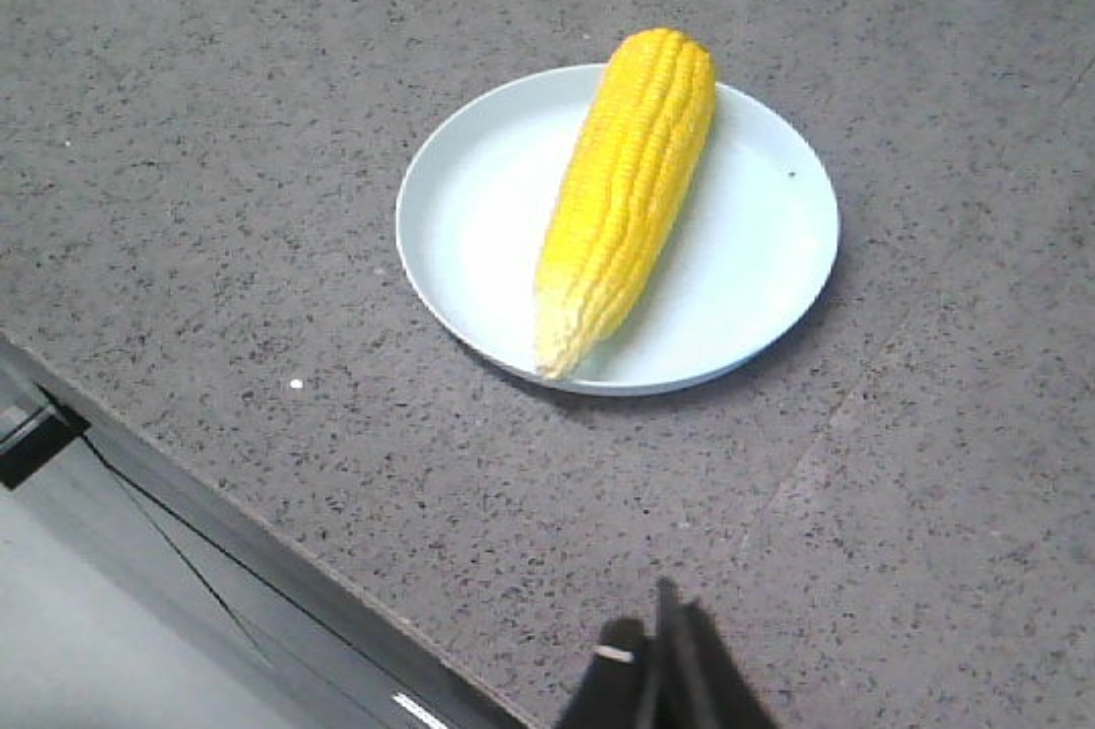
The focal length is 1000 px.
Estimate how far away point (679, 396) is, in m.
0.39
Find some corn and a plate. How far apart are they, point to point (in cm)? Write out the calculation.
Corn: at (642, 135), depth ≈ 40.1 cm
Plate: at (742, 269), depth ≈ 42.4 cm
Offset across the image ≈ 6.5 cm
Depth offset = 42.4 - 40.1 = 2.3 cm
Total distance = √(offset across the image² + depth offset²) = √(6.5² + 2.3²) = 6.9 cm
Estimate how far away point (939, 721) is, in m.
0.32
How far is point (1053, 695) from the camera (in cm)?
33.0
